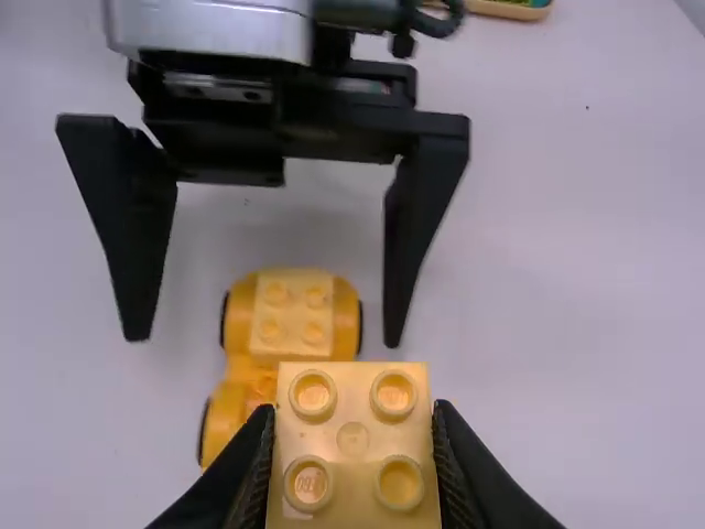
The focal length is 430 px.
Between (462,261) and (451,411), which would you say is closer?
(451,411)

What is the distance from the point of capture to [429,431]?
0.285 ft

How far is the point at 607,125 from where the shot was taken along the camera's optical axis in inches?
13.25

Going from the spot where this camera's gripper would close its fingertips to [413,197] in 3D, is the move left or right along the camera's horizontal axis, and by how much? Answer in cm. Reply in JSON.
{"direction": "right", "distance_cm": 2.0}

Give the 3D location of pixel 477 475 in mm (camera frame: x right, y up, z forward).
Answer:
(18, -30, 62)

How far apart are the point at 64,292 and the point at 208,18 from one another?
171 mm

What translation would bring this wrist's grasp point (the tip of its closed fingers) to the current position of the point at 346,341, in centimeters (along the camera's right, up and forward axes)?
(-0.4, 0.5, 8.7)

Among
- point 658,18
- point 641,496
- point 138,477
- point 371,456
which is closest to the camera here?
point 371,456

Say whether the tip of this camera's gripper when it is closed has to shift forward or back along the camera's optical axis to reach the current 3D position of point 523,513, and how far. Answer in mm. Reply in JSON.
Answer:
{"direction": "back", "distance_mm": 41}

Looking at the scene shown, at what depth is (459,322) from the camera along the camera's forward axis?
0.740 ft

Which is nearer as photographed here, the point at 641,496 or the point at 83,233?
the point at 641,496

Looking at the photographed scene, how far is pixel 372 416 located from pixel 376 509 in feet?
0.056

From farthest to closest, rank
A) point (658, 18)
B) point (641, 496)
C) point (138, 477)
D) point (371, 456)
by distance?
point (658, 18)
point (641, 496)
point (138, 477)
point (371, 456)

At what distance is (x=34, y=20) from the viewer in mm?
313

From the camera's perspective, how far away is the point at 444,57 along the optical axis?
0.357 m

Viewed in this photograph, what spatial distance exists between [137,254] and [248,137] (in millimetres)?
58

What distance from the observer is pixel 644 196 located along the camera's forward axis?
0.976ft

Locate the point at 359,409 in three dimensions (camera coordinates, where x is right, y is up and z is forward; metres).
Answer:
(0.001, -0.029, 0.088)

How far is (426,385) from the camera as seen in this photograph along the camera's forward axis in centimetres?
9.2

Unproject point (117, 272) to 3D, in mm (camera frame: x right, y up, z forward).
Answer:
(-82, -1, 148)

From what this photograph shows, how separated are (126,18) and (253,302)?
10.9 cm

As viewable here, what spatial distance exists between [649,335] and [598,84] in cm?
23.9

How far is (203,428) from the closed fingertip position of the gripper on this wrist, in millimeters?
87

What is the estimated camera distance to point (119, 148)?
0.141 m

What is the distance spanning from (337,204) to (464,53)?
0.681ft

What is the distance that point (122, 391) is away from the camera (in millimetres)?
186

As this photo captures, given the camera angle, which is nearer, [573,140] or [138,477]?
[138,477]
